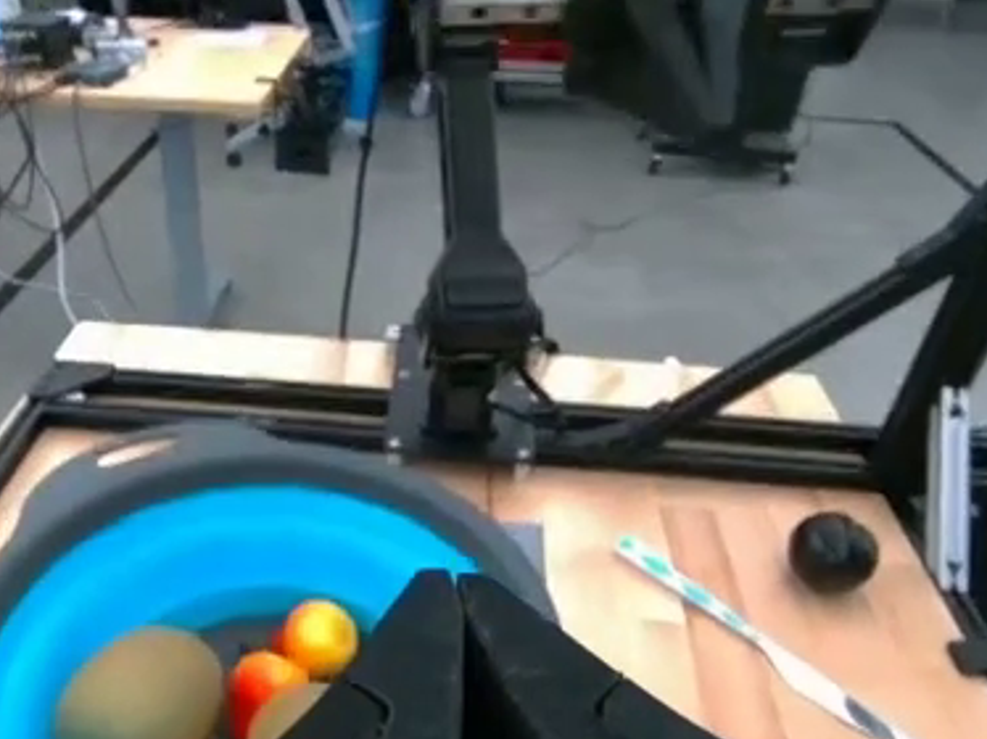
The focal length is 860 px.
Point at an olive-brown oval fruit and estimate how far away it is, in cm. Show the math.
Position in the image: (146, 695)
Edge pixels: (59, 702), (220, 702)
Size in pixels = 220 - 59 = 161 px
Physical size ~ 5.5 cm
Distance from the camera = focal length * physical size / size in pixels = 860 * 5.5 / 161 = 29.4 cm
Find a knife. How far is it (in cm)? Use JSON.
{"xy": [803, 676], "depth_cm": 55.6}
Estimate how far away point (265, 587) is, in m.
0.359
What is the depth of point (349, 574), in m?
0.351
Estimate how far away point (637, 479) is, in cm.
71.5
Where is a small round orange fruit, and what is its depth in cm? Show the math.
Position in the image: (315, 637)
Edge pixels: (300, 663), (343, 610)
Size in pixels = sqrt((343 - 300)**2 + (663 - 610)**2) = 68 px
Physical size ~ 2.7 cm
Distance from the camera = focal length * physical size / size in pixels = 860 * 2.7 / 68 = 34.1 cm
